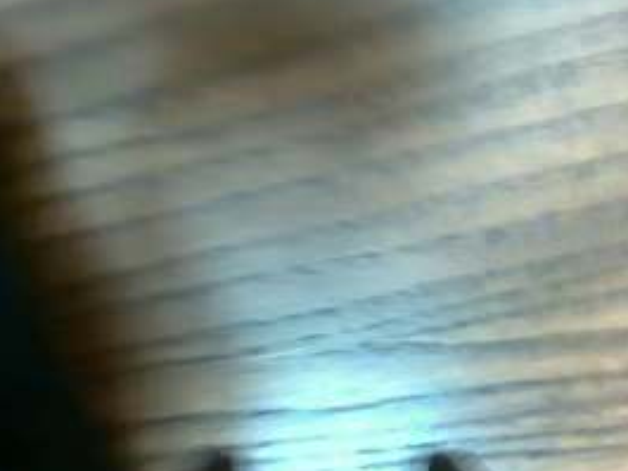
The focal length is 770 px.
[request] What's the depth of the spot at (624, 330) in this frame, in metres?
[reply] 0.147 m.
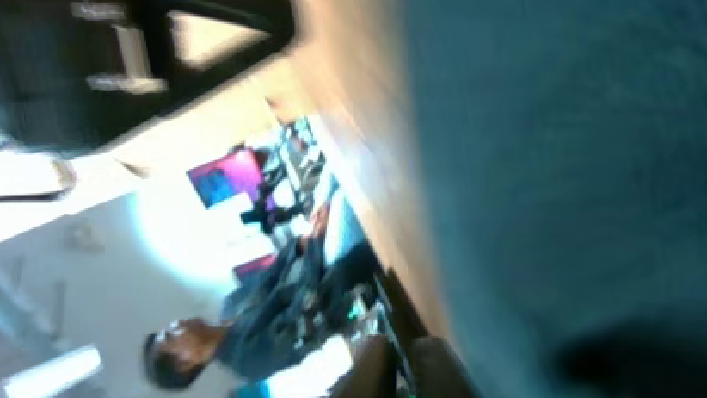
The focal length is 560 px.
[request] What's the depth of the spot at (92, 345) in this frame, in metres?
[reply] 3.375 m.
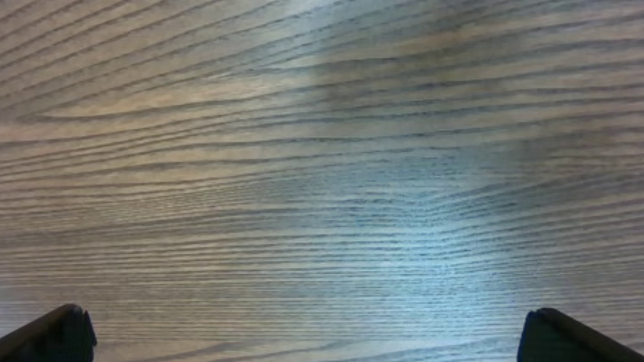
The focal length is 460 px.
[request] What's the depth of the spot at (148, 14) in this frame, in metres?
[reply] 0.212 m.
